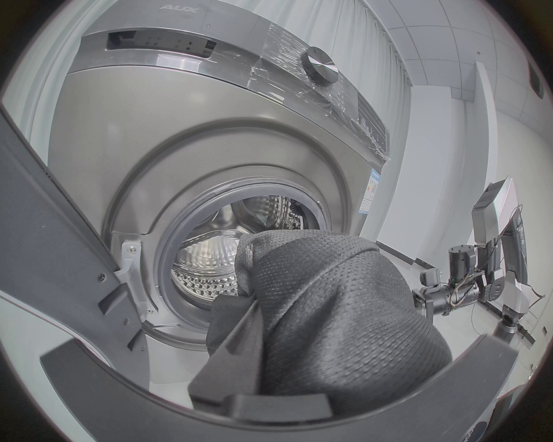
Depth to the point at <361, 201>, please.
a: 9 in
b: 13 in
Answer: b
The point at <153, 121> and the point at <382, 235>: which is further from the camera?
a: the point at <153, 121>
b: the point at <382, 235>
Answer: b
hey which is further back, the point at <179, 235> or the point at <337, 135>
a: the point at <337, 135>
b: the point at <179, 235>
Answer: a
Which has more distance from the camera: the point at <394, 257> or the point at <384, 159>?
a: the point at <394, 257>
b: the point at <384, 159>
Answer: a
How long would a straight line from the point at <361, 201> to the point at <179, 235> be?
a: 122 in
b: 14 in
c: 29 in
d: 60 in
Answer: b
